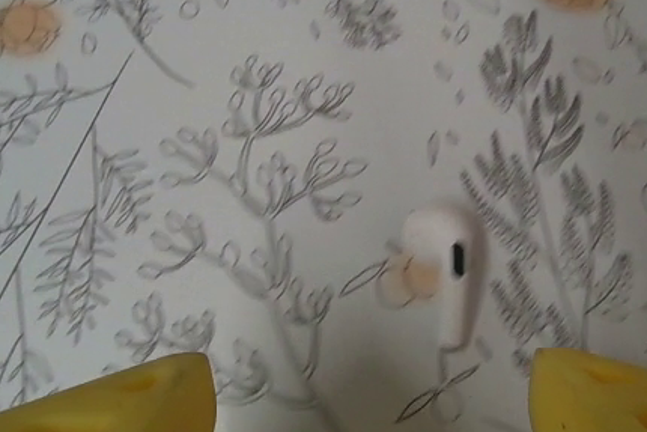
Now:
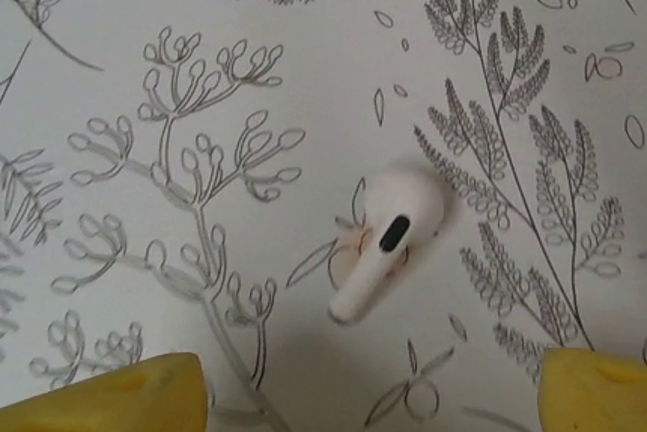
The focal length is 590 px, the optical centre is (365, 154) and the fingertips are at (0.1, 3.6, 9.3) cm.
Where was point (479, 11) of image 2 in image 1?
[526, 75]
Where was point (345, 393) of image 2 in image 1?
[382, 392]
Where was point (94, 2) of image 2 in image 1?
[190, 24]
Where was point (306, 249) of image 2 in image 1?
[360, 265]
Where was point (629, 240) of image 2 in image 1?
[636, 291]
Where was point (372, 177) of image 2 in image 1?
[420, 210]
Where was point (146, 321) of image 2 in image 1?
[218, 310]
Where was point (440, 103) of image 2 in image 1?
[485, 152]
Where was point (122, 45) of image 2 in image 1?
[212, 66]
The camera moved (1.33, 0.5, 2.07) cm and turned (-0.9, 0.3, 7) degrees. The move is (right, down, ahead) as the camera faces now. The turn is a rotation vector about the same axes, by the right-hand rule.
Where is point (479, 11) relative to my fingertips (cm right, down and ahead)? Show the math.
In image 1: (526, 75)
Lens distortion: small
Corrected for the turn = (526, 75) rotated by (0.9, -0.3, -7) degrees = (512, 47)
Parallax in y = 47 - 11 = 36 px
Pixels from centre = 47 - 154 = -107 px
Depth = (focal length * move down - pixels from centre * move ahead) / parallax = (590 * 0.5 - (-107) * 2.07) / 36 = (295 - (-221.49)) / 36 = 516.49 / 36 = 14.3 cm
Right of the camera = (x - centre x) * depth / focal length = (479 - 365) * 14.3 / 590 = 2.8 cm
Down from the camera = (y - centre y) * depth / focal length = (11 - 154) * 14.3 / 590 = -3.5 cm
Offset = (right, down, depth) - fingertips = (2.8, -3.5, 14.3) - (0.1, 3.6, 9.3) = (2.7, -7.1, 5.0) cm
Between the fingers? no
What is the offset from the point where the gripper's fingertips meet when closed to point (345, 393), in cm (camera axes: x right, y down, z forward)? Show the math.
In image 1: (382, 392)
Lens distortion: small
Corrected for the turn = (382, 392) rotated by (0.9, -0.3, -7) degrees = (407, 378)
Parallax in x = 407 - 345 = 62 px
Pixels from centre = 407 - 365 = 42 px
Depth = (focal length * move right - pixels from centre * move ahead) / parallax = (590 * 1.33 - 42 * 2.07) / 62 = (784.7 - 86.94) / 62 = 697.76 / 62 = 11.3 cm
Right of the camera = (x - centre x) * depth / focal length = (345 - 365) * 11.3 / 590 = -0.4 cm
Down from the camera = (y - centre y) * depth / focal length = (393 - 154) * 11.3 / 590 = 4.6 cm
Offset = (right, down, depth) - fingertips = (-0.4, 4.6, 11.3) - (0.1, 3.6, 9.3) = (-0.5, 1.0, 2.0) cm
Between the fingers? maybe
